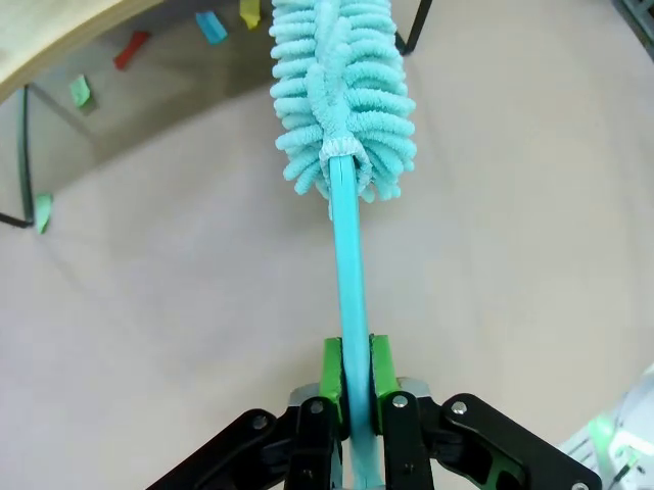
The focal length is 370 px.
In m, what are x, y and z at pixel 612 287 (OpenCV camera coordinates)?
(0.280, 0.036, 0.291)

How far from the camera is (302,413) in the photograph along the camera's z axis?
0.100m

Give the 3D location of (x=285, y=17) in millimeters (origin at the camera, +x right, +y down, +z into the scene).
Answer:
(-19, -102, 139)

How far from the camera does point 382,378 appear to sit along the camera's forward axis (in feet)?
0.387

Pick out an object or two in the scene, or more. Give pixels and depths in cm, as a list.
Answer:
- turquoise fluffy duster (343, 92): 13.2 cm

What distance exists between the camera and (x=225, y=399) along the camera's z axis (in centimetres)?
26.1

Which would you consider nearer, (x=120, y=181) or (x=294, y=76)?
(x=294, y=76)

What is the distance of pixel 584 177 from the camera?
0.304m

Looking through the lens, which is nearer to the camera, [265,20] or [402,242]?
[402,242]

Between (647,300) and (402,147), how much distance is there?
36.1cm

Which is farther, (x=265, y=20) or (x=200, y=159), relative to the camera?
(x=265, y=20)

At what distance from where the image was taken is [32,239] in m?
0.269

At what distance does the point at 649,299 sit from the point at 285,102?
41.2 centimetres

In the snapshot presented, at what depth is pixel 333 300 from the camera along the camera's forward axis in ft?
0.906

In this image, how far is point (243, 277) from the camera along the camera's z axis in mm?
275

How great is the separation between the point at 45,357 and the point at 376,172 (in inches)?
12.72

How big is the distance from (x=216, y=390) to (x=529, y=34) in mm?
476

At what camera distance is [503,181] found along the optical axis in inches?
11.68
